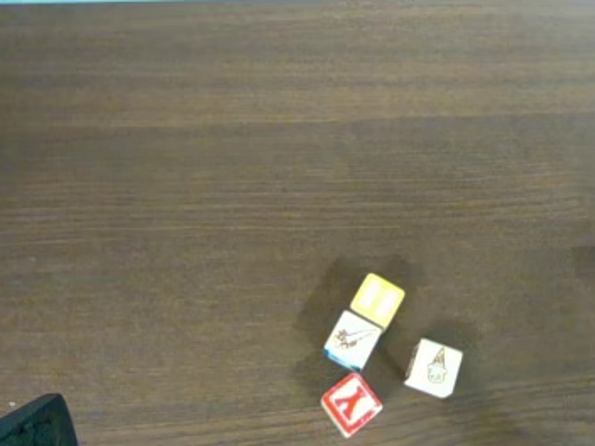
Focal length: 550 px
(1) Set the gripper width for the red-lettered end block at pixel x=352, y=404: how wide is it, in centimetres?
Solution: Approx. 3.3 cm.
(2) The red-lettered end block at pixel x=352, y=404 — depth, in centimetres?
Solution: Approx. 36.1 cm.
